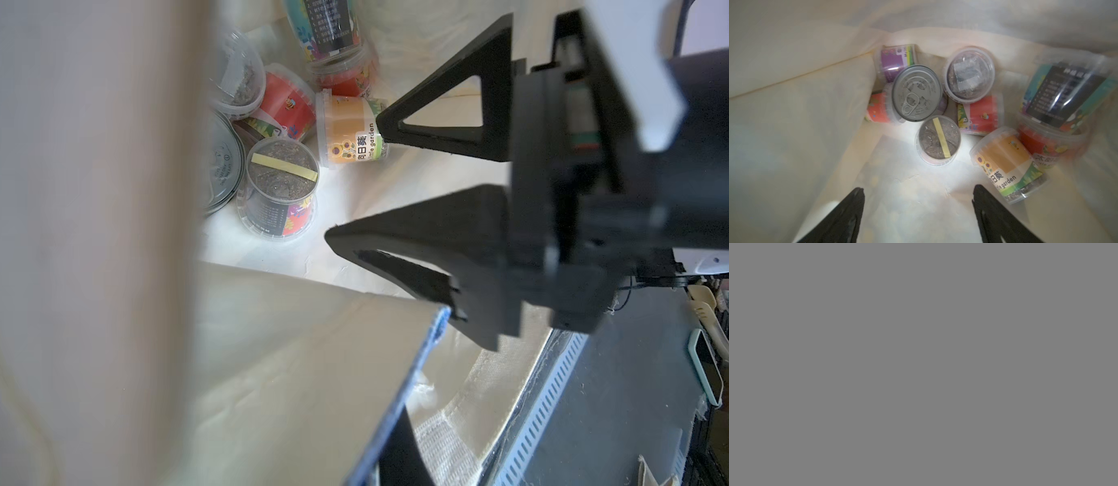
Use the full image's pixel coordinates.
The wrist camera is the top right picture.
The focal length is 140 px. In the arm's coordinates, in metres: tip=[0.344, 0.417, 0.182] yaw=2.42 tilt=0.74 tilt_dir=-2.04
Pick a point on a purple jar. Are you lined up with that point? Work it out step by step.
Purple jar: at (894, 63)
Going straight down, the gripper lands at: (939, 172)
Offset right in the picture ≈ -0.060 m
Offset up in the picture ≈ 0.159 m
Picture right, in the arm's axes = (cos(yaw), sin(yaw)) = (cos(2.42), sin(2.42)) = (-0.751, 0.661)
Picture up, in the arm's axes = (-sin(yaw), cos(yaw)) = (-0.661, -0.751)
Move = offset right · picture right + offset up · picture up = -0.060 · (-0.751, 0.661) + 0.159 · (-0.661, -0.751) = (-0.060, -0.159) m
New position = tip + move = (0.344, 0.417) + (-0.060, -0.159) = (0.284, 0.258) m
Length of the move = √((-0.060)² + (-0.159)²) = 0.170 m
Lined up (within 0.02 m)? 0.170 ≥ 0.02, so no
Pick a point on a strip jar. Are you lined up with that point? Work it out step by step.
Strip jar: at (937, 139)
Going straight down, the gripper lands at: (939, 172)
Offset right in the picture ≈ 0.004 m
Offset up in the picture ≈ 0.045 m
Picture right, in the arm's axes = (cos(yaw), sin(yaw)) = (cos(2.42), sin(2.42)) = (-0.751, 0.661)
Picture up, in the arm's axes = (-sin(yaw), cos(yaw)) = (-0.661, -0.751)
Move = offset right · picture right + offset up · picture up = 0.004 · (-0.751, 0.661) + 0.045 · (-0.661, -0.751) = (-0.033, -0.031) m
New position = tip + move = (0.344, 0.417) + (-0.033, -0.031) = (0.311, 0.386) m
Length of the move = √((-0.033)² + (-0.031)²) = 0.045 m
Lined up (within 0.02 m)? 0.045 ≥ 0.02, so no
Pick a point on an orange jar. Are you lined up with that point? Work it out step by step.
Orange jar: at (1007, 162)
Going straight down, the gripper lands at: (939, 172)
Offset right in the picture ≈ 0.085 m
Offset up in the picture ≈ 0.019 m
Picture right, in the arm's axes = (cos(yaw), sin(yaw)) = (cos(2.42), sin(2.42)) = (-0.751, 0.661)
Picture up, in the arm's axes = (-sin(yaw), cos(yaw)) = (-0.661, -0.751)
Move = offset right · picture right + offset up · picture up = 0.085 · (-0.751, 0.661) + 0.019 · (-0.661, -0.751) = (-0.076, 0.042) m
New position = tip + move = (0.344, 0.417) + (-0.076, 0.042) = (0.268, 0.459) m
Length of the move = √((-0.076)² + 0.042²) = 0.087 m
Lined up (within 0.02 m)? 0.087 ≥ 0.02, so no
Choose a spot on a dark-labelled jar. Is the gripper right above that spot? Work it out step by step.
Dark-labelled jar: at (1066, 90)
Going straight down, the gripper lands at: (939, 172)
Offset right in the picture ≈ 0.128 m
Offset up in the picture ≈ 0.079 m
Picture right, in the arm's axes = (cos(yaw), sin(yaw)) = (cos(2.42), sin(2.42)) = (-0.751, 0.661)
Picture up, in the arm's axes = (-sin(yaw), cos(yaw)) = (-0.661, -0.751)
Move = offset right · picture right + offset up · picture up = 0.128 · (-0.751, 0.661) + 0.079 · (-0.661, -0.751) = (-0.148, 0.025) m
New position = tip + move = (0.344, 0.417) + (-0.148, 0.025) = (0.196, 0.442) m
Length of the move = √((-0.148)² + 0.025²) = 0.150 m
Lined up (within 0.02 m)? 0.150 ≥ 0.02, so no
